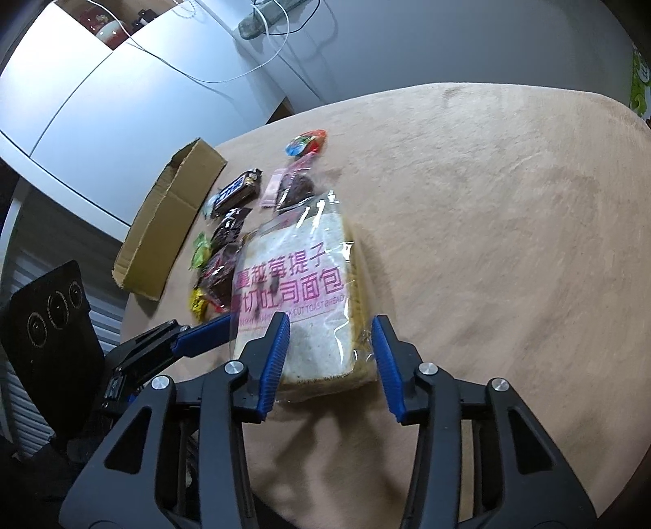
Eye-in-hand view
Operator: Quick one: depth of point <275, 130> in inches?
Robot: 12.9 in.
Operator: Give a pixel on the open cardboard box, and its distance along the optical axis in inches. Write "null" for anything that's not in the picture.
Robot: <167, 220>, 11.8 in
